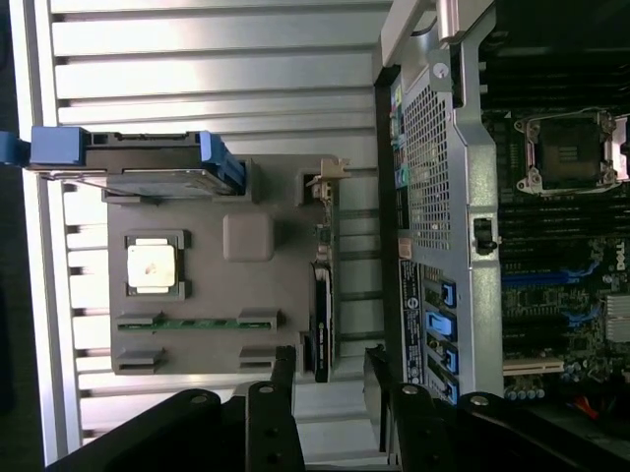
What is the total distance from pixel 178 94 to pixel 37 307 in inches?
9.69

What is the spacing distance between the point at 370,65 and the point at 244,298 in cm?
25.4

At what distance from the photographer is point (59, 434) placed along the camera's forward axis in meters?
0.38

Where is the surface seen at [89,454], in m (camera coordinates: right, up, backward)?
(-0.044, -0.042, -0.074)

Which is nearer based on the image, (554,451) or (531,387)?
(554,451)

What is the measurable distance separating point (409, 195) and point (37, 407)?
1.352 ft

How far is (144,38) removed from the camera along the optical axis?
36.5 centimetres

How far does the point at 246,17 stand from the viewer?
366 millimetres

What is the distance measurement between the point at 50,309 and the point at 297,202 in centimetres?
26.4

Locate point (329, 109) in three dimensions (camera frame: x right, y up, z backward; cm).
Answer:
(1.5, 12.6, -37.2)

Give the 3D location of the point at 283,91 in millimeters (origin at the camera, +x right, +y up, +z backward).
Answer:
(-30, 143, -371)

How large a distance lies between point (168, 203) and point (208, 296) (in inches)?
3.77

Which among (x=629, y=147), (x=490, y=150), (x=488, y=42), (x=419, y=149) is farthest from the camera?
(x=629, y=147)

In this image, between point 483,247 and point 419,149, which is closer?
point 483,247

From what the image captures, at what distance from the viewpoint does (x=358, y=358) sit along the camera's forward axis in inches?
15.02

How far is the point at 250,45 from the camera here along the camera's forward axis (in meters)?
0.37

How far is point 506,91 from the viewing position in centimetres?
35.5

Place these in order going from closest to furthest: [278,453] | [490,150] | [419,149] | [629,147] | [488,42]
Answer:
1. [278,453]
2. [490,150]
3. [419,149]
4. [488,42]
5. [629,147]

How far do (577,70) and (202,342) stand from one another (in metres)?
0.43

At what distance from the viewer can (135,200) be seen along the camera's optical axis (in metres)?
0.33

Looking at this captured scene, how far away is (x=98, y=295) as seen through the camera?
1.220ft

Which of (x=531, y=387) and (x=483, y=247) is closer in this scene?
(x=483, y=247)

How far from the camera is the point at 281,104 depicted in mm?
371
